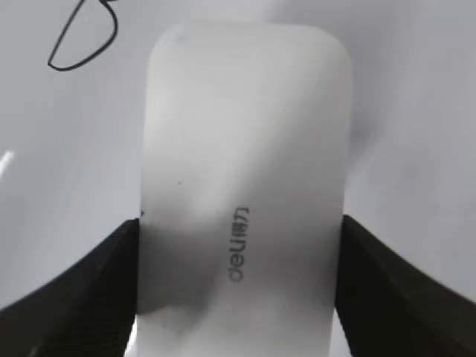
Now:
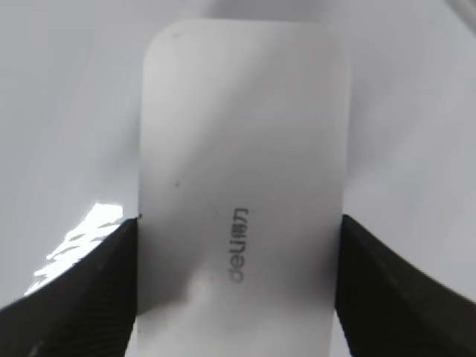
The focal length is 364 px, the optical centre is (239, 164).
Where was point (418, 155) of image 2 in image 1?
[434, 11]
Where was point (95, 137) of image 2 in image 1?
[173, 23]
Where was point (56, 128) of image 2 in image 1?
[147, 18]
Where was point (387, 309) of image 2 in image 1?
on the gripper
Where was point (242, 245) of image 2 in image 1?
moved
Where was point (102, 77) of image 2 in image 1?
out of view
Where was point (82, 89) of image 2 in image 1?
out of view
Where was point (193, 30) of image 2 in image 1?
out of view
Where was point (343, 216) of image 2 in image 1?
on the gripper
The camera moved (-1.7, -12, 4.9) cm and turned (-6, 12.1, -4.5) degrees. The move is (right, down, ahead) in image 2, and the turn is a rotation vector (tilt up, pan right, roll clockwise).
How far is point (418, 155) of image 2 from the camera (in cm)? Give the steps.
Same point in image 1: (434, 11)
Lens distortion: small
Without the rotation = (434, 11) rotated by (6, -12.1, 4.5) degrees = (362, -7)
Parallax in y = -7 - 155 = -162 px
Pixels from centre = -7 - 164 = -171 px
Depth = (focal length * move down - pixels from centre * move ahead) / parallax = (364 * (-12) - (-171) * 4.9) / (-162) = (-4368 - (-837.9)) / (-162) = -3530.1 / (-162) = 21.8 cm
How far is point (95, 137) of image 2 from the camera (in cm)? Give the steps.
Same point in image 1: (173, 23)
Lens distortion: small
Without the rotation = (173, 23) rotated by (6, -12.1, 4.5) degrees = (98, -42)
Parallax in y = -42 - 137 = -179 px
Pixels from centre = -42 - 164 = -206 px
Depth = (focal length * move down - pixels from centre * move ahead) / parallax = (364 * (-12) - (-206) * 4.9) / (-179) = (-4368 - (-1009.4)) / (-179) = -3358.6 / (-179) = 18.8 cm
